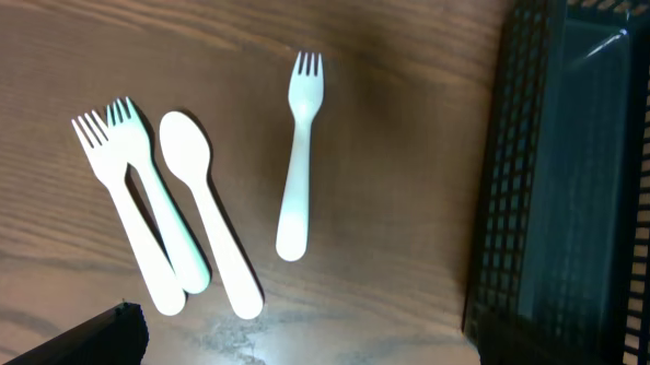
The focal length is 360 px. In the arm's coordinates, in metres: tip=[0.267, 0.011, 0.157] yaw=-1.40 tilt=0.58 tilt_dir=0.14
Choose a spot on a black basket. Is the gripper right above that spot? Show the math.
Black basket: pixel (561, 258)
Spot straight below the gripper: (298, 270)
Offset right in the picture ≈ 0.196 m
Offset up in the picture ≈ 0.011 m
Picture right, in the arm's axes = (cos(yaw), sin(yaw)) = (cos(-1.40), sin(-1.40)) = (0.170, -0.985)
Picture up, in the arm's axes = (-sin(yaw), cos(yaw)) = (0.985, 0.170)
Move = offset right × picture right + offset up × picture up = 0.196 × (0.170, -0.985) + 0.011 × (0.985, 0.170) = (0.044, -0.191) m
Target = tip + move = (0.267, 0.011) + (0.044, -0.191) = (0.311, -0.180) m
Distance to move = √(0.044² + (-0.191)²) = 0.196 m
Lined up (within 0.02 m)? 0.196 ≥ 0.02, so no
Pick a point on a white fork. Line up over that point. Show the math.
White fork: pixel (306, 86)
Spot straight below the gripper: (298, 270)
Offset right in the picture ≈ 0.003 m
Offset up in the picture ≈ 0.136 m
Picture right, in the arm's axes = (cos(yaw), sin(yaw)) = (cos(-1.40), sin(-1.40)) = (0.170, -0.985)
Picture up, in the arm's axes = (-sin(yaw), cos(yaw)) = (0.985, 0.170)
Move = offset right × picture right + offset up × picture up = 0.003 × (0.170, -0.985) + 0.136 × (0.985, 0.170) = (0.134, 0.020) m
Target = tip + move = (0.267, 0.011) + (0.134, 0.020) = (0.401, 0.031) m
Distance to move = √(0.134² + 0.020²) = 0.135 m
Lined up to begin with (within 0.02 m)? 0.135 ≥ 0.02, so no
